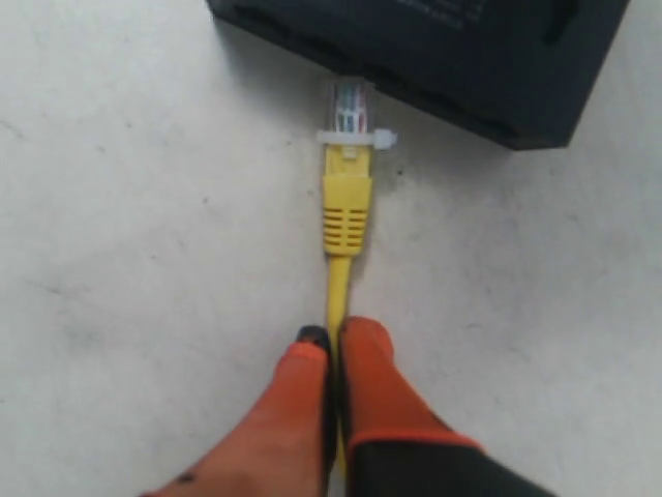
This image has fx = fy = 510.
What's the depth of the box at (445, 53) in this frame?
Close to 0.097 m.
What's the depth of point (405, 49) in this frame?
Close to 0.097 m.
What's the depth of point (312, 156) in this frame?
Close to 0.126 m.
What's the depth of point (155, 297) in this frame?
Close to 0.124 m.
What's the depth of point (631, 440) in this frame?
Close to 0.143 m.
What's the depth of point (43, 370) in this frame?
Close to 0.123 m.
